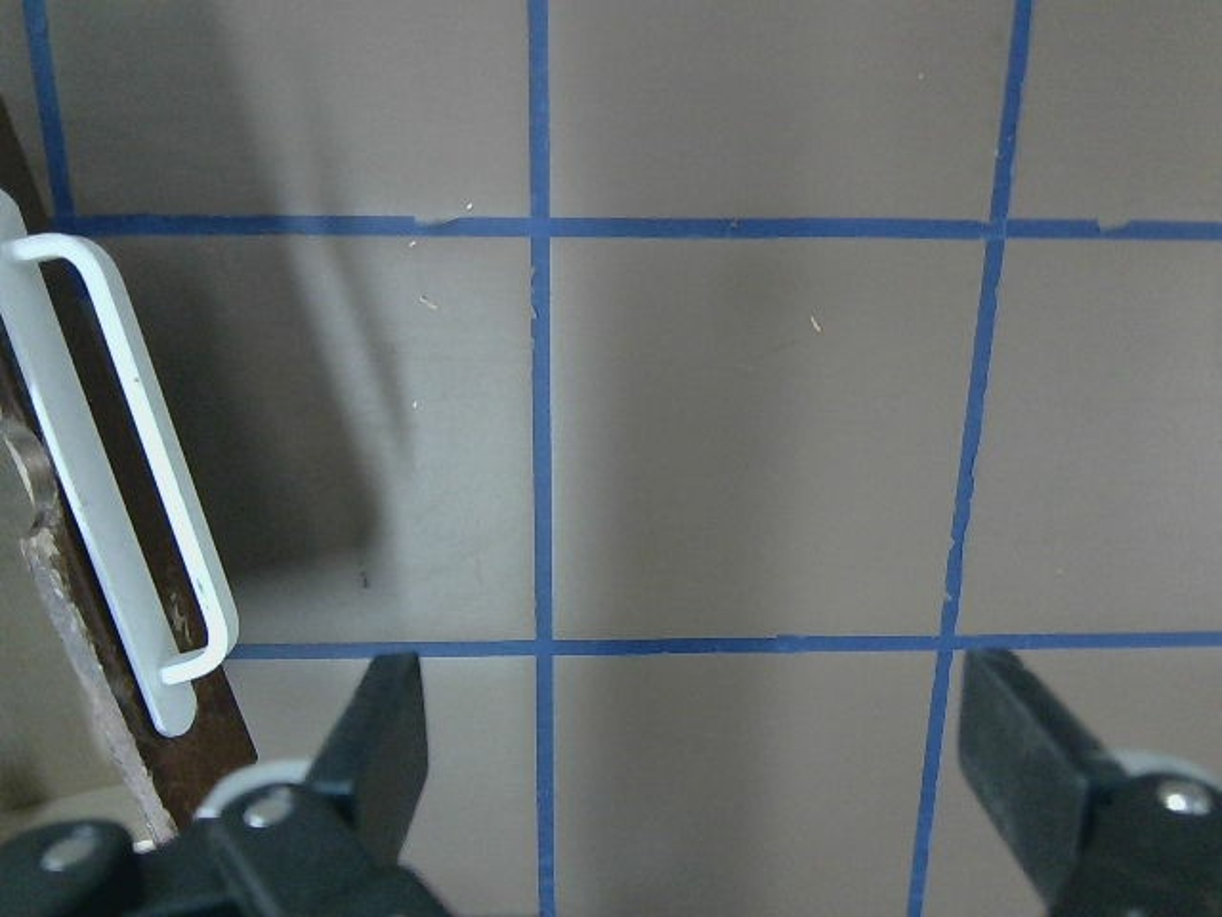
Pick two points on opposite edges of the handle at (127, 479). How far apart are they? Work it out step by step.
Real size ≈ 16.3 cm
Endpoints: (39, 236), (199, 674)
Size in pixels = √((199 − 39)² + (674 − 236)²) = 466 px
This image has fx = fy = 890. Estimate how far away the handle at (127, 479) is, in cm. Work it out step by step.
Distance = focal length × real size / size in pixels = 890 × 16.3 / 466 = 31.1 cm
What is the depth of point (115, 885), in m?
0.091
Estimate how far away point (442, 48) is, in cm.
43.1
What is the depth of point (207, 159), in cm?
44.1
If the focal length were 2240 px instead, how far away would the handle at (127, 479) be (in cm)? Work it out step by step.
Distance = focal length × real size / size in pixels = 2240 × 16.3 / 466 = 78.4 cm
